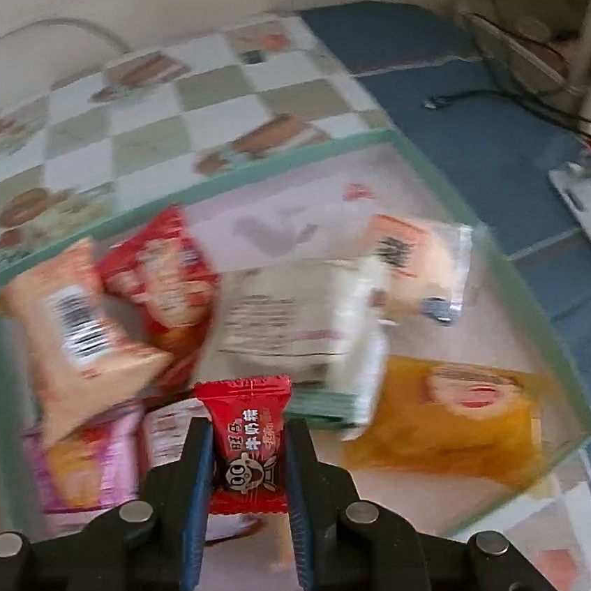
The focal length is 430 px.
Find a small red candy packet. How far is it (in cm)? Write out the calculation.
Location: (248, 406)
Opposite edges: (242, 378), (247, 512)
Apparent span = √((247 − 242)² + (512 − 378)²) = 134 px
Physical span ≈ 3.8 cm
Distance from the camera = focal length × physical span / apparent span = 430 × 3.8 / 134 = 12.2 cm
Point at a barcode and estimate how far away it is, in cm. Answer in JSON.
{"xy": [86, 340], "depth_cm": 17.5}
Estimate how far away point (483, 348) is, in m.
0.21
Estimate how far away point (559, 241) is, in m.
0.24
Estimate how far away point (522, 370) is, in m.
0.20
